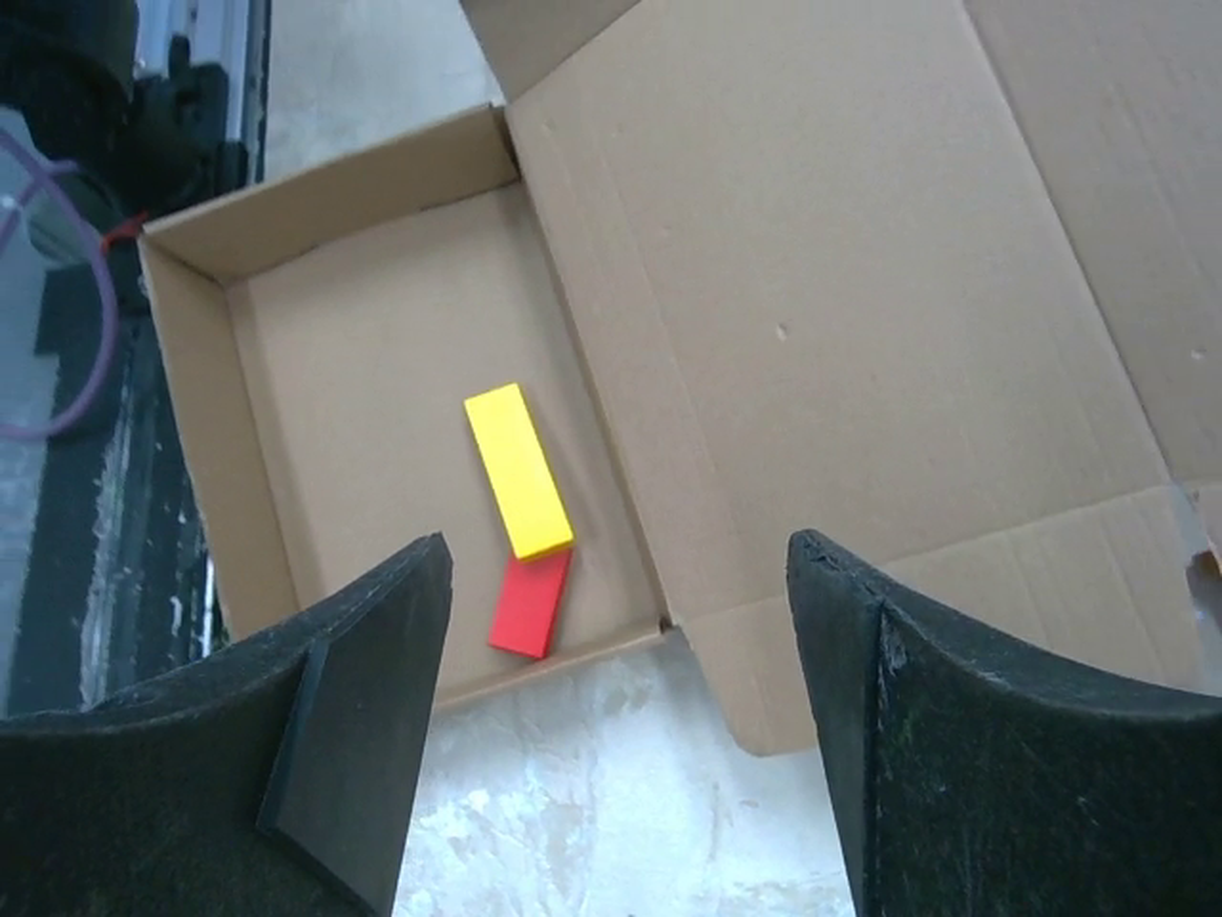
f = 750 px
I'm trying to tell which is farther from the camera, the yellow block or the box at pixel (837, 277). The yellow block is deeper.
The yellow block: how wide in mm? roughly 29 mm
From end to end, how long is the yellow block in mm? About 87 mm.
What is the true 3D distance from the yellow block at pixel (524, 486) to the box at pixel (837, 277) in mm? 173 mm
